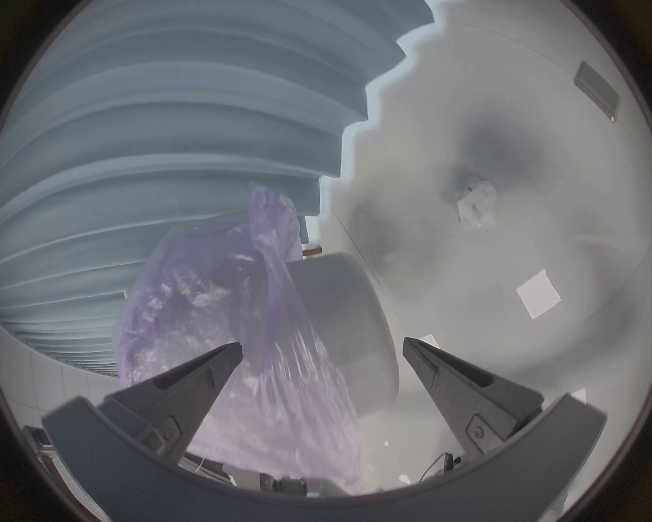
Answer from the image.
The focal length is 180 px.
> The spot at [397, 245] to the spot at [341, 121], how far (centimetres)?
42.9 cm
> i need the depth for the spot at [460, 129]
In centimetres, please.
27.1 cm
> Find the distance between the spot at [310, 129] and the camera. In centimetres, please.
47.5 cm
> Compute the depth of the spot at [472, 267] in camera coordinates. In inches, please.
12.5 in
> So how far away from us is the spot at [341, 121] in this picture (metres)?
0.467 m
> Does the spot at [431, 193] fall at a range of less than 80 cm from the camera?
yes
